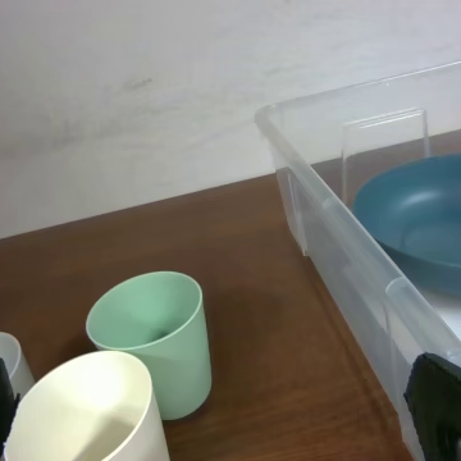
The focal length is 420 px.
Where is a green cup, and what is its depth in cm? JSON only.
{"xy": [146, 315], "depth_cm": 32.0}
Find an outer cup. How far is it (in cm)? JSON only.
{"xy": [87, 418], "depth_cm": 25.5}
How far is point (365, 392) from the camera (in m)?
0.282
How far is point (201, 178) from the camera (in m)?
0.626
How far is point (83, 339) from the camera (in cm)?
39.3
